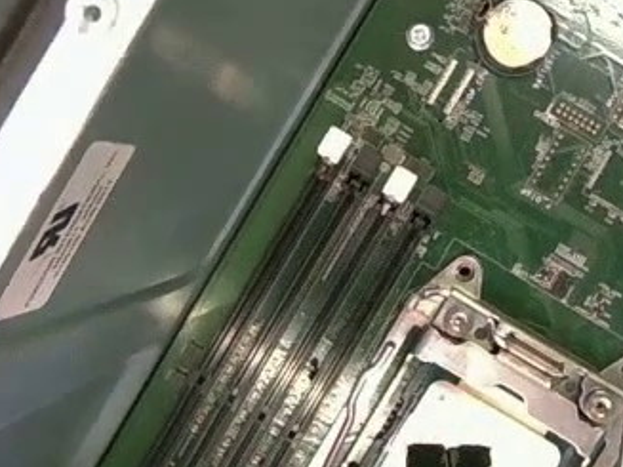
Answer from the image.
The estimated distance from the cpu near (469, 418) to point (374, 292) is 4.4 cm.
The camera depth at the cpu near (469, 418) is 21.0 cm.
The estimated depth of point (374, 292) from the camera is 21.9 cm.
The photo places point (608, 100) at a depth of 20.9 cm.
